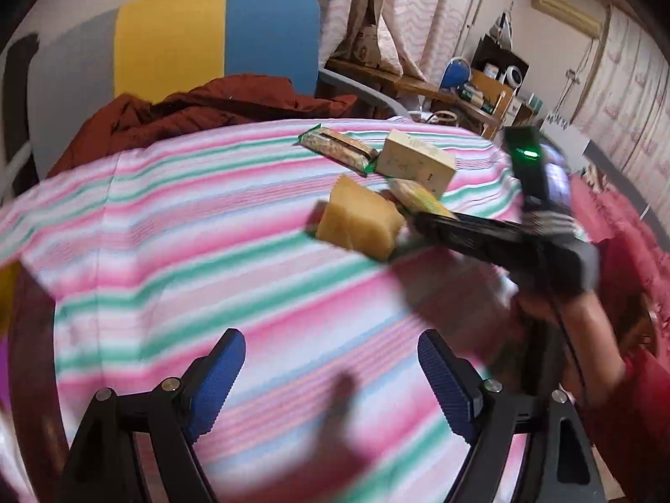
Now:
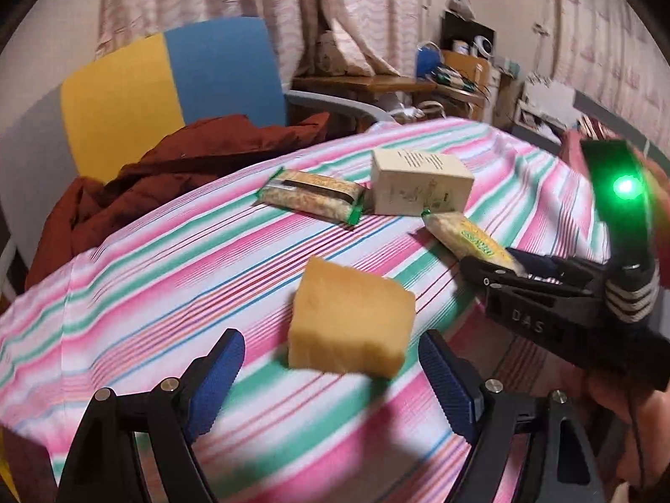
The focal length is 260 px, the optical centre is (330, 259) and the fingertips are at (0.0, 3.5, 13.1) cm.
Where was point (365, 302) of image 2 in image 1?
[374, 205]
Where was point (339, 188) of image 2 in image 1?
[362, 148]
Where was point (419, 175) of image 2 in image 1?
[413, 152]
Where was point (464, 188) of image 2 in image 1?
[446, 175]
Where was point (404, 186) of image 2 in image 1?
[400, 156]
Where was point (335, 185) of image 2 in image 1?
[359, 145]
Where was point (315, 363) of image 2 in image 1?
[333, 237]
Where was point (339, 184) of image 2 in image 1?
[362, 145]
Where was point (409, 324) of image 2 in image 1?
[396, 230]
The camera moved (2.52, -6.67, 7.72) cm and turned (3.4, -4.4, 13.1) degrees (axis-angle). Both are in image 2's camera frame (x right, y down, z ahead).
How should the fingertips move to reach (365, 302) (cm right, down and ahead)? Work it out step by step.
Match in image 1: (374, 205)
Lens distortion: small
Without the rotation = (374, 205) rotated by (-3.4, 4.4, -13.1) degrees = (382, 209)
Disparity in y = 209 - 302 = -93 px
Pixels from centre = 209 - 259 = -50 px
Depth = (focal length * move down - pixels from centre * move ahead) / disparity = (260 * (-6.67) - (-50) * 7.72) / (-93) = (-1734.2 - (-386)) / (-93) = -1348.2 / (-93) = 14.5 cm
Right of the camera = (x - centre x) * depth / focal length = (365 - 330) * 14.5 / 260 = 2.0 cm
Down from the camera = (y - centre y) * depth / focal length = (302 - 259) * 14.5 / 260 = 2.4 cm
Offset = (right, down, depth) - fingertips = (2.0, 2.4, 14.5) - (0.0, 3.5, 13.1) = (2.0, -1.1, 1.4) cm
Between the fingers? no
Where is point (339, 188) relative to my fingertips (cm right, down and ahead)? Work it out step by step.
Match in image 1: (362, 148)
Lens distortion: too large to triangulate
Depth ≈ 25.1 cm
Right of the camera ≈ 0.9 cm
Down from the camera ≈ -7.1 cm
Offset = (right, down, depth) - fingertips = (0.9, -7.1, 25.1) - (0.0, 3.5, 13.1) = (0.9, -10.6, 12.0) cm
Between the fingers? no
